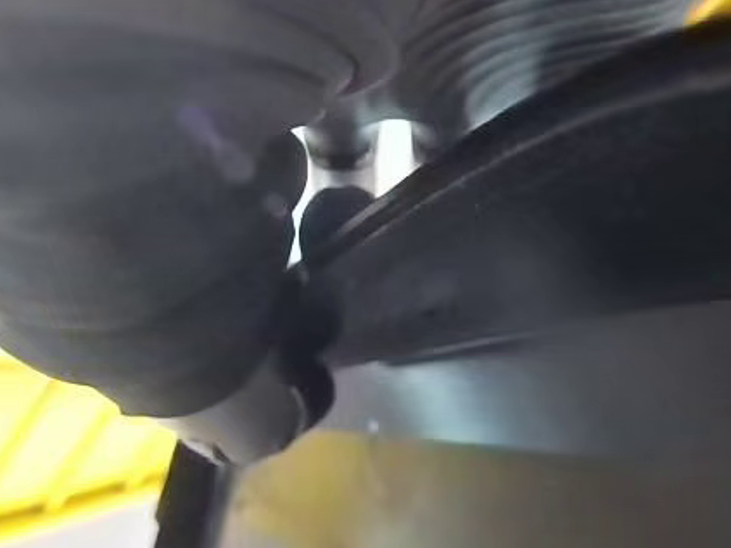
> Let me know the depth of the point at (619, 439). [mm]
I'd estimate 76 millimetres.
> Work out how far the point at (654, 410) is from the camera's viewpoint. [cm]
Somewhere near 7.4 centimetres.
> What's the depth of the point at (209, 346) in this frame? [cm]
That's 6.8 centimetres.
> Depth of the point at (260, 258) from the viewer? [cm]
It's roughly 6.6 centimetres from the lens.
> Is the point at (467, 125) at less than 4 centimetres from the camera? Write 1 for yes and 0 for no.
0
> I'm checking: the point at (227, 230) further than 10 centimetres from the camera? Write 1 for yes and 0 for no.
0
